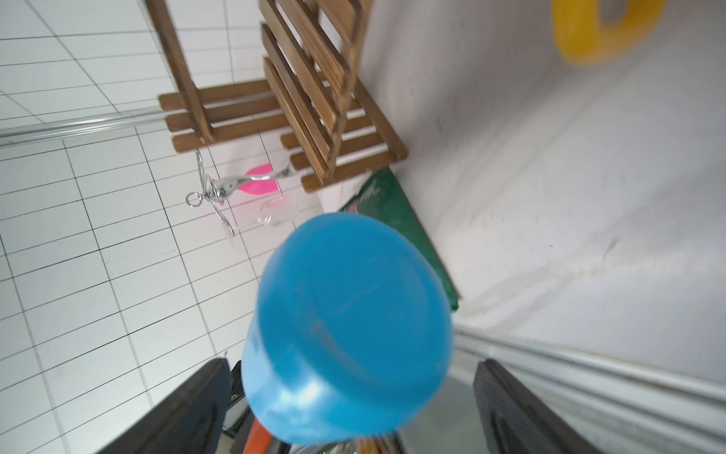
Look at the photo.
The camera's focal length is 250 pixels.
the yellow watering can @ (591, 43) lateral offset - 0.112 m right
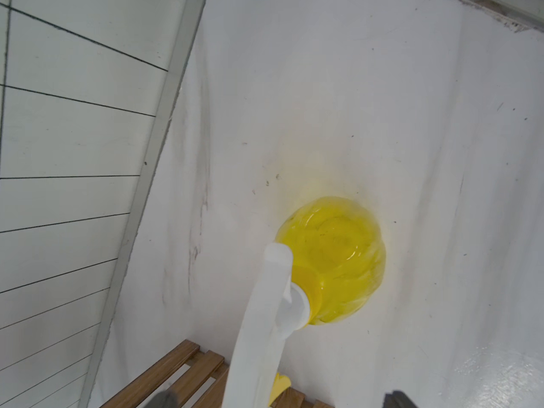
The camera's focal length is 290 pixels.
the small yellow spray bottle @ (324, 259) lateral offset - 0.027 m right
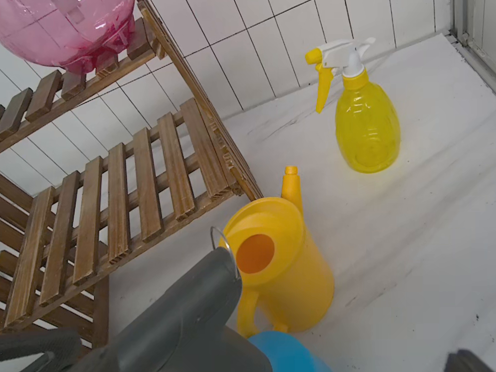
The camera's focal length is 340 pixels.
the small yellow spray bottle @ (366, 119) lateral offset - 0.106 m right
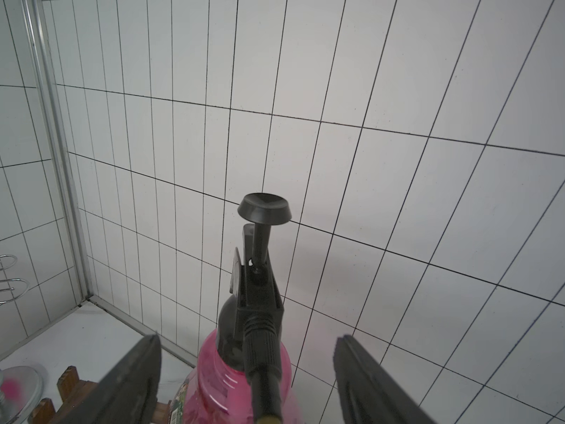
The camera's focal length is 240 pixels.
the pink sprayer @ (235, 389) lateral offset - 0.010 m left
